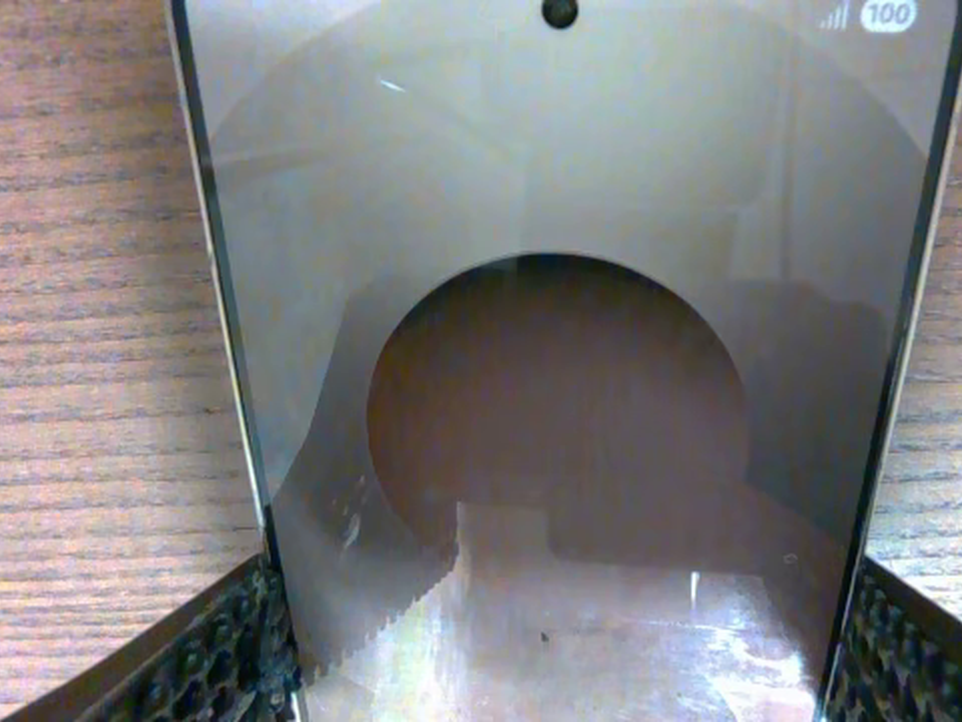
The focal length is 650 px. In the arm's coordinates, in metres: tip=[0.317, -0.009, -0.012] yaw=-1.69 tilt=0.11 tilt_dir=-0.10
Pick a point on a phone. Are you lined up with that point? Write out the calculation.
Phone: at (570, 207)
Going straight down, the gripper lands at: (571, 592)
Offset right in the image ≈ -0.001 m
Offset up in the image ≈ 0.056 m
Image right, in the arm's axes = (cos(yaw), sin(yaw)) = (cos(-1.69), sin(-1.69)) = (-0.119, -0.993)
Image up, in the arm's axes = (-sin(yaw), cos(yaw)) = (0.993, -0.119)
Move = offset right × image right + offset up × image up = -0.001 × (-0.119, -0.993) + 0.056 × (0.993, -0.119) = (0.056, -0.006) m
New position = tip + move = (0.317, -0.009) + (0.056, -0.006) = (0.373, -0.015) m
Distance to move = √(0.056² + (-0.006)²) = 0.056 m
Lined up (within 0.02 m)? 0.056 ≥ 0.02, so no
